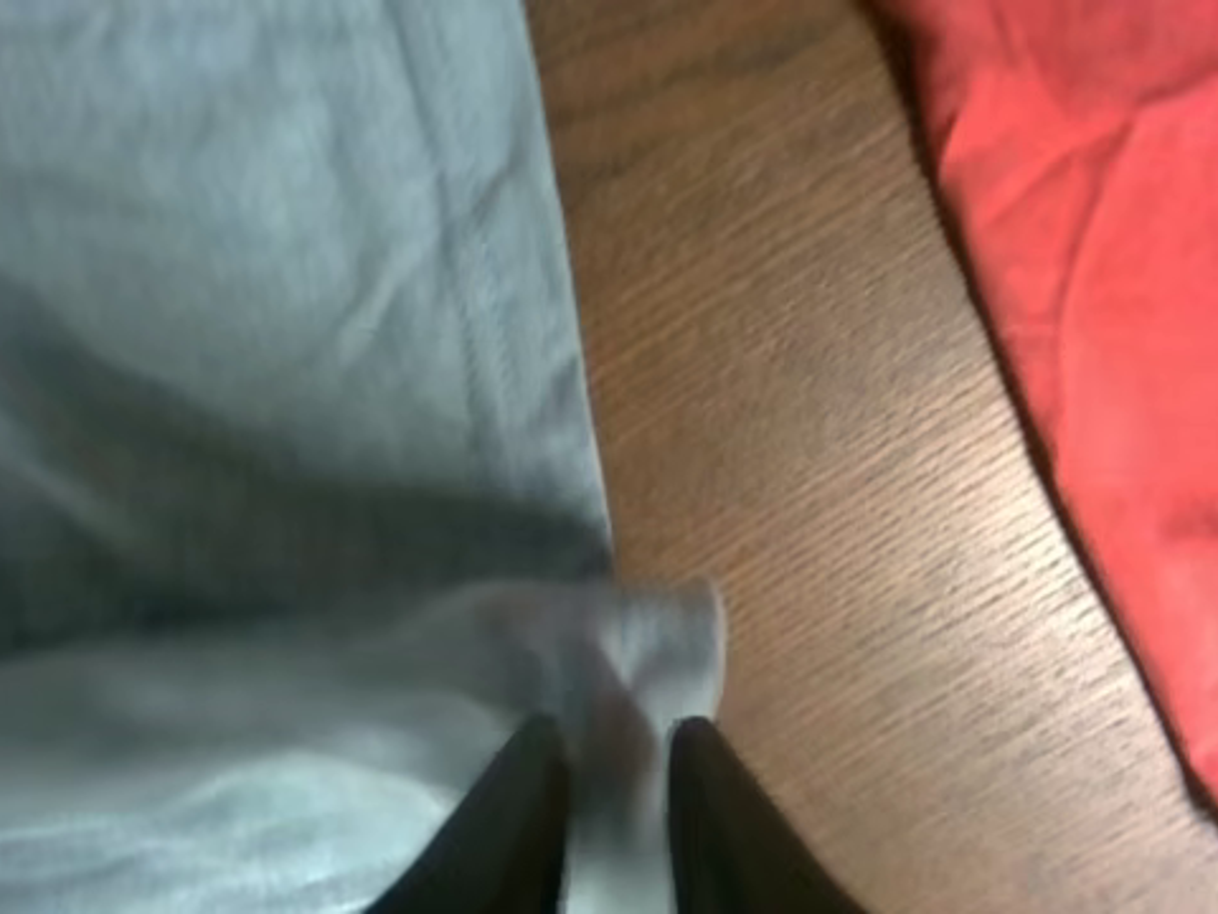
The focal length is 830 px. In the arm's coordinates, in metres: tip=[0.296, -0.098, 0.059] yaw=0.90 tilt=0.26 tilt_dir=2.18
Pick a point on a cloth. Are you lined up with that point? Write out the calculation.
Cloth: at (1183, 143)
Spot straight below the gripper: (589, 574)
Offset right in the image ≈ 0.108 m
Offset up in the image ≈ 0.081 m
Image right, in the arm's axes = (cos(yaw), sin(yaw)) = (cos(0.90), sin(0.90)) = (0.622, 0.783)
Image up, in the arm's axes = (-sin(yaw), cos(yaw)) = (-0.783, 0.622)
Move = offset right × image right + offset up × image up = 0.108 × (0.622, 0.783) + 0.081 × (-0.783, 0.622) = (0.004, 0.135) m
Goal = tip + move = (0.296, -0.098) + (0.004, 0.135) = (0.300, 0.037) m
Length of the move = √(0.004² + 0.135²) = 0.135 m
Lined up (within 0.02 m)? 0.135 ≥ 0.02, so no
